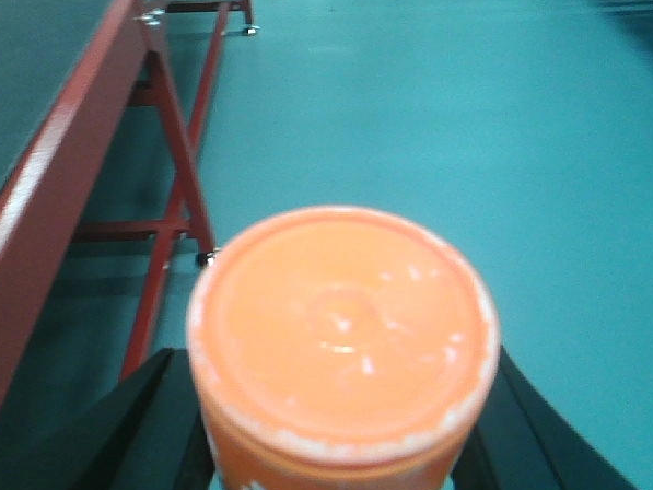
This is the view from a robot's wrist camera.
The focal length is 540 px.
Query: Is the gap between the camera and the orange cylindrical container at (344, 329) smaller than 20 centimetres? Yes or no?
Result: yes
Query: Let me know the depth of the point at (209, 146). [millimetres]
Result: It's roughly 1936 millimetres from the lens.
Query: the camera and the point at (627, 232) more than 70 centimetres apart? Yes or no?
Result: yes
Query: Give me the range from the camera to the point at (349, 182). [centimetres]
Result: I'd say 179.9 centimetres.
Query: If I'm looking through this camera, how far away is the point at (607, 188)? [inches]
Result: I'd estimate 68.1 inches.
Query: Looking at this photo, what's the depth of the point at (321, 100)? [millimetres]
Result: About 2135 millimetres.
